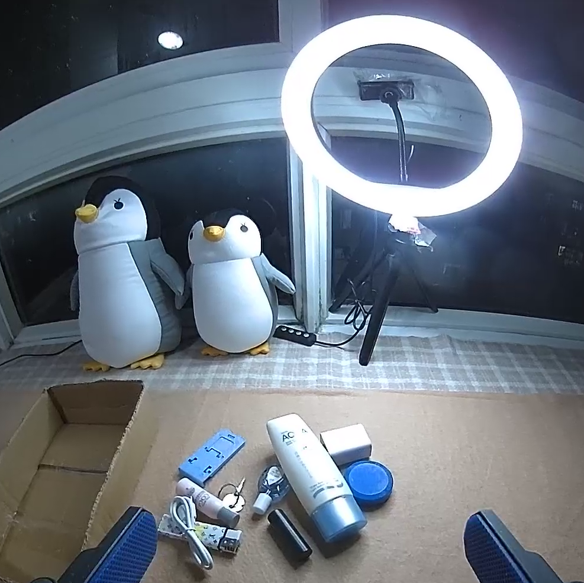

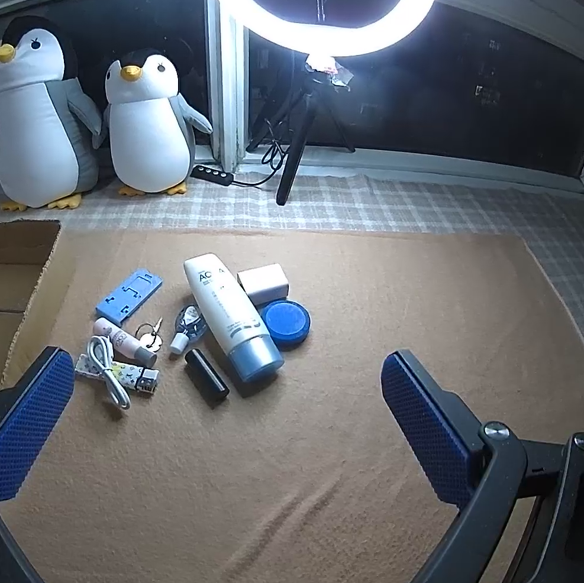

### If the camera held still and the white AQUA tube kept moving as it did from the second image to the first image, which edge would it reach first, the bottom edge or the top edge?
the bottom edge

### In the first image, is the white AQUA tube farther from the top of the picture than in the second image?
yes

